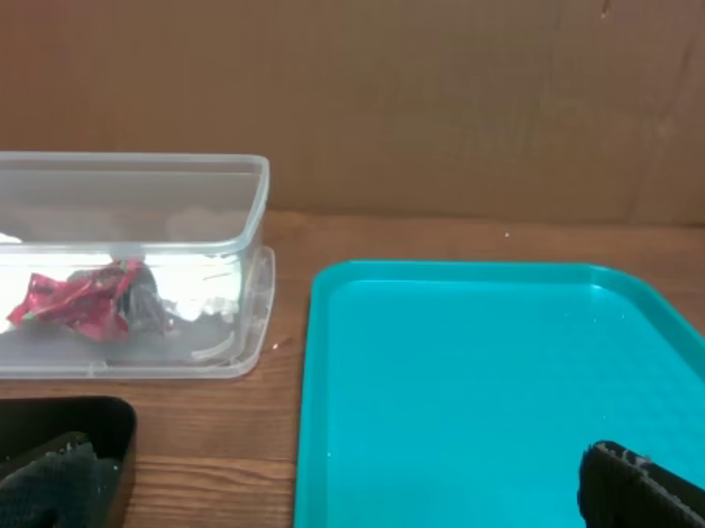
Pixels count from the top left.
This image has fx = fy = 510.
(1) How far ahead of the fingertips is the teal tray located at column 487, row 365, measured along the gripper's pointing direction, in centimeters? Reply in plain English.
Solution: Ignoring sideways offset, the teal tray located at column 487, row 365 is ahead of the fingertips along the approach axis by 23.7 centimeters.
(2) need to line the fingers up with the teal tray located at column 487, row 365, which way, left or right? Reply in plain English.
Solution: The teal tray located at column 487, row 365 is positioned to the gripper's right.
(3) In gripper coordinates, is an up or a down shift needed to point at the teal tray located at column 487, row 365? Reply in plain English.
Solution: In the gripper's frame, the vertical direction toward the teal tray located at column 487, row 365 is down.
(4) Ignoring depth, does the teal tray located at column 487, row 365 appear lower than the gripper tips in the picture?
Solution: No.
